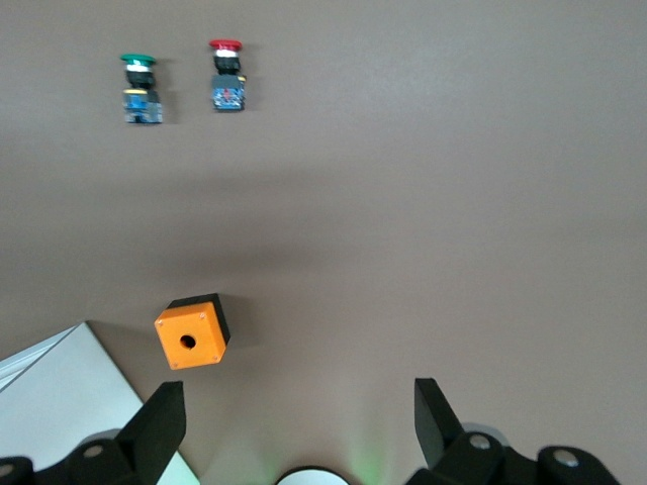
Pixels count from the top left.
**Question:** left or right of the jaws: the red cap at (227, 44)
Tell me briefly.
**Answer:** Confirmed: left.

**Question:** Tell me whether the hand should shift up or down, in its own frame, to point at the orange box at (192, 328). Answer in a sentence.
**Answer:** Go down.

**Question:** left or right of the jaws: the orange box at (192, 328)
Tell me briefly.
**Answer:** Confirmed: left.

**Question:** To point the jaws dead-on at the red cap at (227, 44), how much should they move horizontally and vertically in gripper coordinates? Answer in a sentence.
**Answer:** The gripper should go 100 mm to the left and 257 mm up.

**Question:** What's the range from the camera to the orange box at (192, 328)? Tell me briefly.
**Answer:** 523 mm.

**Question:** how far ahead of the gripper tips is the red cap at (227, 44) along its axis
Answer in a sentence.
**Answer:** The red cap at (227, 44) is 323 mm ahead.

